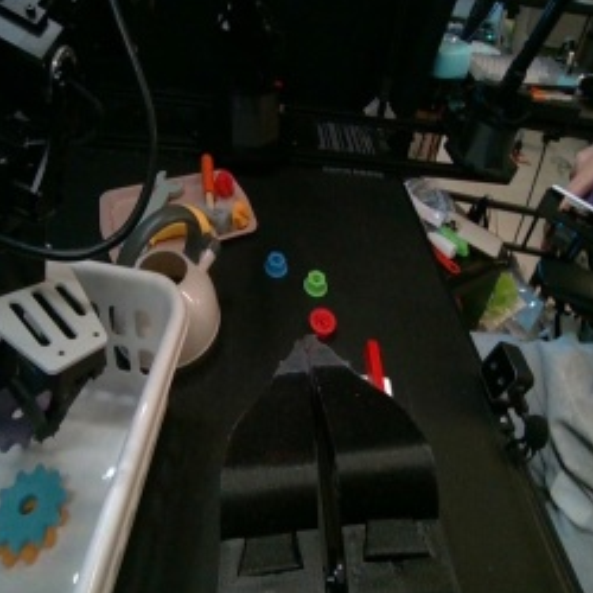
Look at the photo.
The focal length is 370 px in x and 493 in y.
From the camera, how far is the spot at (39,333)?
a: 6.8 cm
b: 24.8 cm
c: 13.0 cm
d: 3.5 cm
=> b: 24.8 cm
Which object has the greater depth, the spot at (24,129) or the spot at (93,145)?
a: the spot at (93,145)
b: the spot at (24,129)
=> a: the spot at (93,145)
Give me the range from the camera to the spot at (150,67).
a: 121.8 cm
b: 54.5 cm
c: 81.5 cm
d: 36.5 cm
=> c: 81.5 cm
